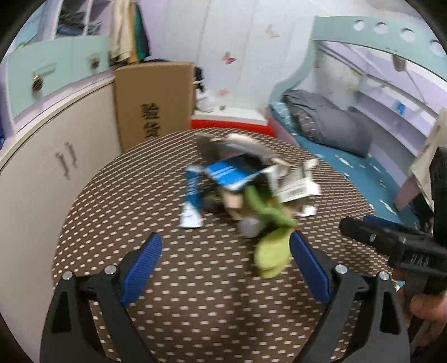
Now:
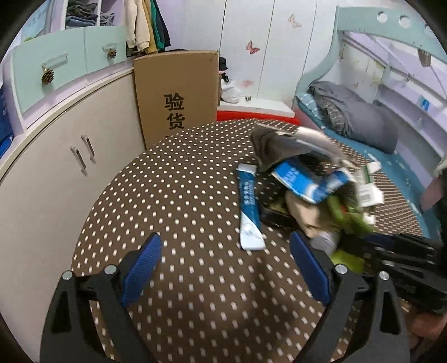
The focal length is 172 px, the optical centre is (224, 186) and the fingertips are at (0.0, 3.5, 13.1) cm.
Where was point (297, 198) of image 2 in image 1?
[224, 188]
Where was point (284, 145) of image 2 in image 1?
[223, 148]
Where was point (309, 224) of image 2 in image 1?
[234, 208]
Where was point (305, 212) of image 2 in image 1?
[231, 199]
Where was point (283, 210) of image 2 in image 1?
[216, 198]
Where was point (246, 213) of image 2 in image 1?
[189, 201]
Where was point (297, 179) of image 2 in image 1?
[230, 174]
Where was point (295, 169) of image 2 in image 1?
[233, 167]
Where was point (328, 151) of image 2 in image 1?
[258, 152]
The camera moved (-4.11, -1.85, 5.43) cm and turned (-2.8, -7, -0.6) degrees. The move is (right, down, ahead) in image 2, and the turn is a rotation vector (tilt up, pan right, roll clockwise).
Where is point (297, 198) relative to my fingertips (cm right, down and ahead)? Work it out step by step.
Same point in image 1: (224, 188)
Lens distortion: too large to triangulate
Depth ≈ 14.8 cm
Right of the camera ≈ 6.7 cm
Down from the camera ≈ 1.1 cm
Offset = (right, down, depth) − fingertips = (6.7, 1.1, 14.8) − (0.0, 3.5, 13.1) = (6.7, -2.4, 1.7) cm
If I closed now, would that point be between the fingertips? no
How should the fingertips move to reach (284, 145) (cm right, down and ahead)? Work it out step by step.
Same point in image 1: (223, 148)
Lens distortion: too large to triangulate
Depth ≈ 16.7 cm
Right of the camera ≈ 6.2 cm
Down from the camera ≈ -4.3 cm
Offset = (right, down, depth) − fingertips = (6.2, -4.3, 16.7) − (0.0, 3.5, 13.1) = (6.2, -7.8, 3.6) cm
If I closed now, would that point be between the fingertips? no
